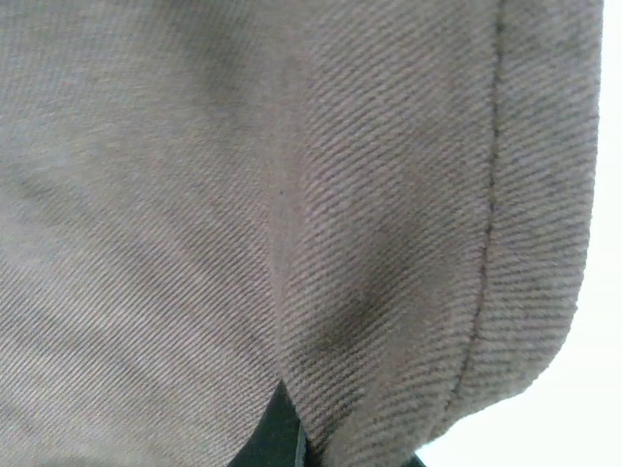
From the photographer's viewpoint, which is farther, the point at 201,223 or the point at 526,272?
the point at 201,223

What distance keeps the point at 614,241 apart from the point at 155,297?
4.62 inches

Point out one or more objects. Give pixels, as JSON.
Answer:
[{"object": "long pants", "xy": [242, 194]}]

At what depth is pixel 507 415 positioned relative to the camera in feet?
0.36

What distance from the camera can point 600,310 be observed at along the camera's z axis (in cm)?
9.8

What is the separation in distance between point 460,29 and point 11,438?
0.553ft

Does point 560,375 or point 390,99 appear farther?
point 560,375

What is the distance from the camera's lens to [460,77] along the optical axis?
7.1cm

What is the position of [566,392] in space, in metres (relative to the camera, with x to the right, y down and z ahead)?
(0.070, 0.044, 0.106)

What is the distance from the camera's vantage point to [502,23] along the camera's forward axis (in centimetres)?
6.7

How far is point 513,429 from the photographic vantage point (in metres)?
0.11

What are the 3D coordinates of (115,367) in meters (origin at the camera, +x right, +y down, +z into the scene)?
(-0.056, 0.038, 0.112)

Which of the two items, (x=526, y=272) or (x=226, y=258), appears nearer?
(x=526, y=272)

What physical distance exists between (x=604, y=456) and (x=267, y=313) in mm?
105

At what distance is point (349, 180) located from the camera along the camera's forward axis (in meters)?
0.07

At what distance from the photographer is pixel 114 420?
0.383ft

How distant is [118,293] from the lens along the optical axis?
4.24 inches

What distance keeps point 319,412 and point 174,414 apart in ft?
0.21
